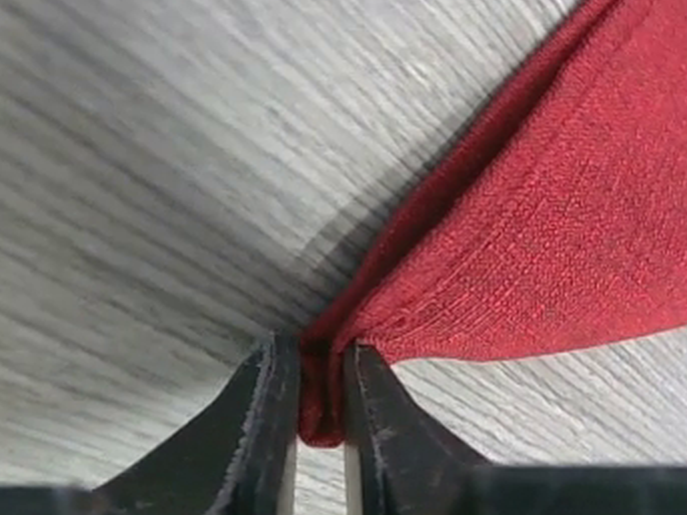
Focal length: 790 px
Tell me how far into the scene the spot at (x=351, y=341) sits, measured from the camera.
15.2 cm

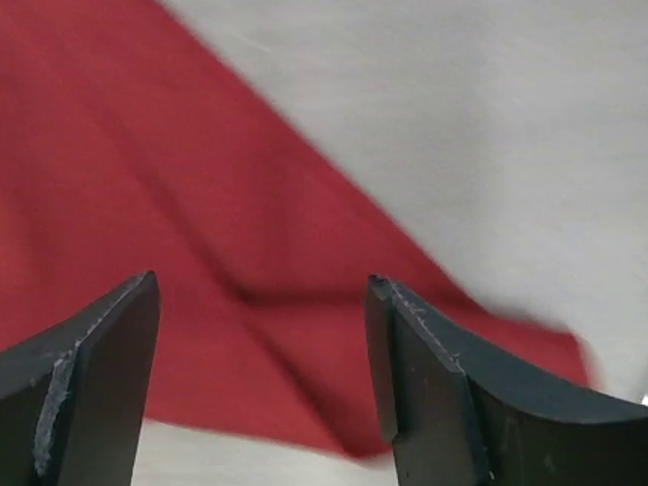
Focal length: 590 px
Tell me how far into the scene the spot at (x=612, y=55) sits, measured from the camera.
29.3 cm

